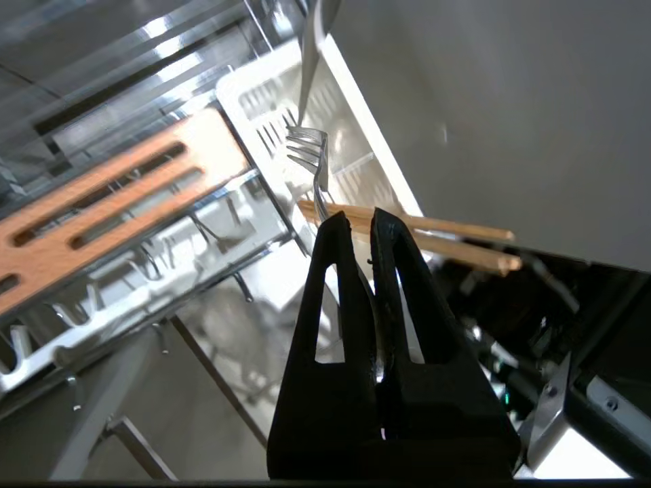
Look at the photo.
1. Check if point (x=20, y=277) is closer to camera than point (x=599, y=370). (yes/no)
Yes
2. Check if point (x=51, y=252) is closer to camera than point (x=622, y=371). (yes/no)
Yes
3. If you measured straight from point (x=20, y=277) to point (x=622, y=371) with a ruler, what would you get? A rough figure will do.
About 45cm
4. Depth to point (x=559, y=419), please. A rough figure will do.
About 37cm
5. I'm wondering how far point (x=559, y=419) is from point (x=599, y=370). A rough figure will do.
About 5cm
